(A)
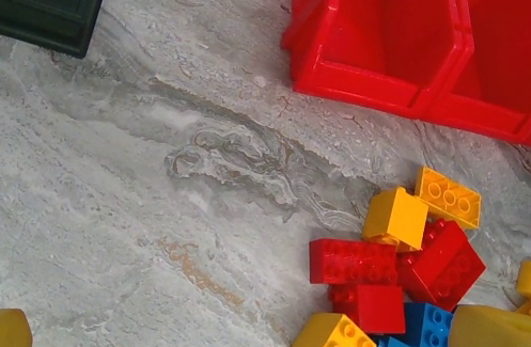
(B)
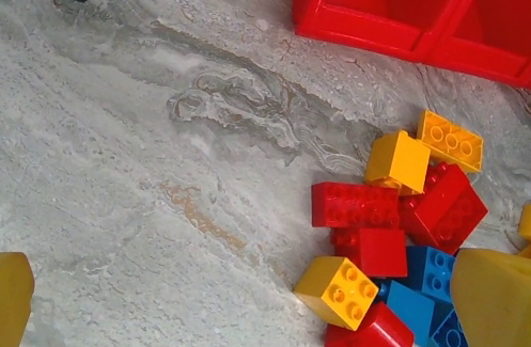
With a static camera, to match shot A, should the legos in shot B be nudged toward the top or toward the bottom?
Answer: toward the bottom
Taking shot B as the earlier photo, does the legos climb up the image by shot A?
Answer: no
